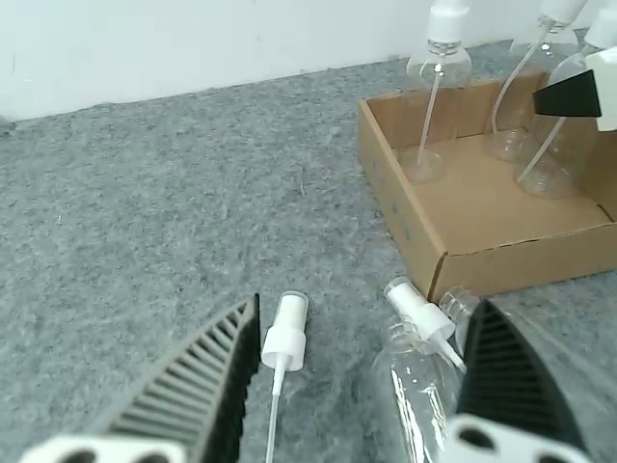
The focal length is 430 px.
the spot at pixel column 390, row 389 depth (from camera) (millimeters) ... 213
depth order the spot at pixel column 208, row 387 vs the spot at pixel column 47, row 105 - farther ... spot at pixel column 47, row 105
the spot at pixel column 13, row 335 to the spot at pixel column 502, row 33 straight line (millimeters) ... 515
